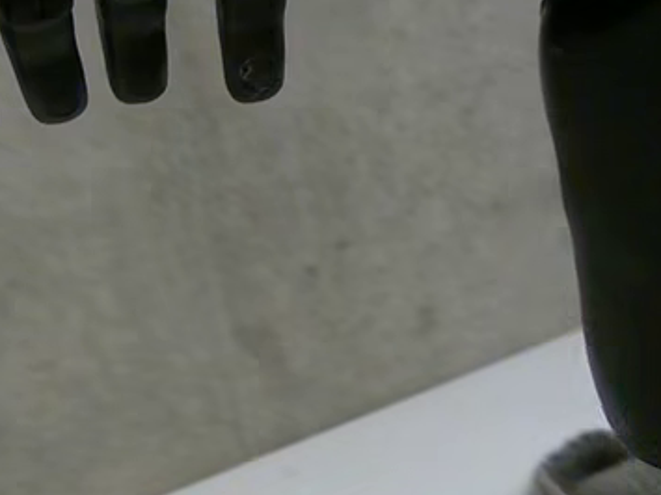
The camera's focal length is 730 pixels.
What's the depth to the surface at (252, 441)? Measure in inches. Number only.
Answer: 25.8
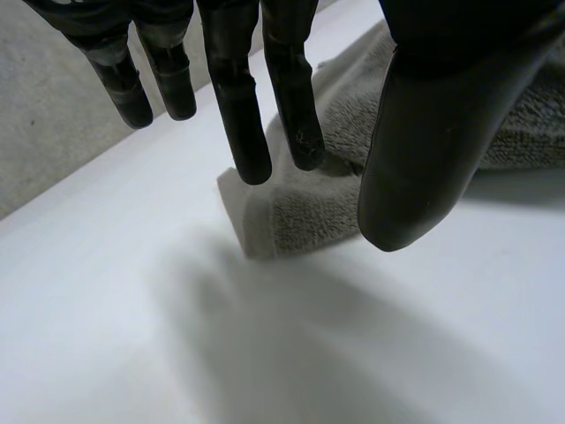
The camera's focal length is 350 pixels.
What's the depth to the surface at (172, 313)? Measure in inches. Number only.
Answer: 10.2
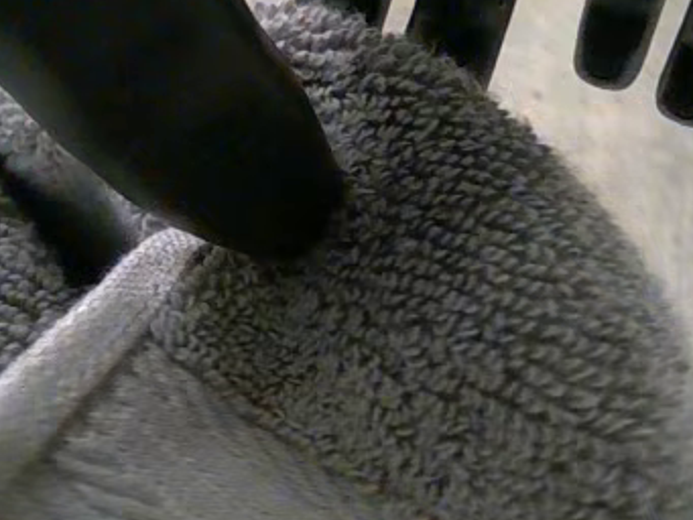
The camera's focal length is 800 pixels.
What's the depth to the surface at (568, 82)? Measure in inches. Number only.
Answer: 24.9
